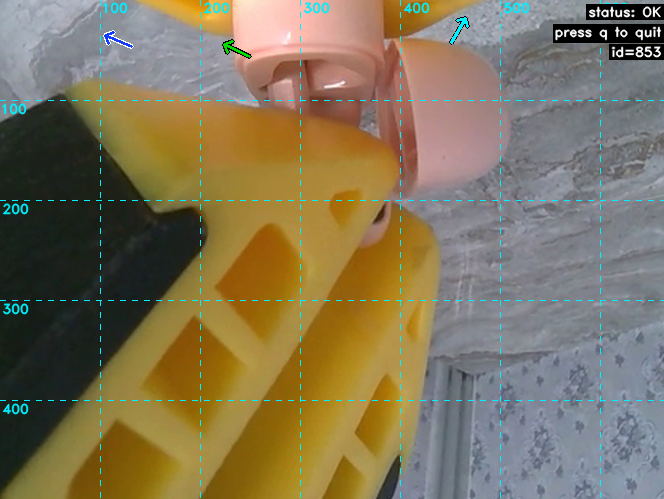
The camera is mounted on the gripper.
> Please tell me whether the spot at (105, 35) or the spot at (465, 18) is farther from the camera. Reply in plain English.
Comparing the spot at (105, 35) with the spot at (465, 18), the object at greater depth is the spot at (105, 35).
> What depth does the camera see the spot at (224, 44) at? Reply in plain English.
The spot at (224, 44) has a depth from the camera of 392 mm.
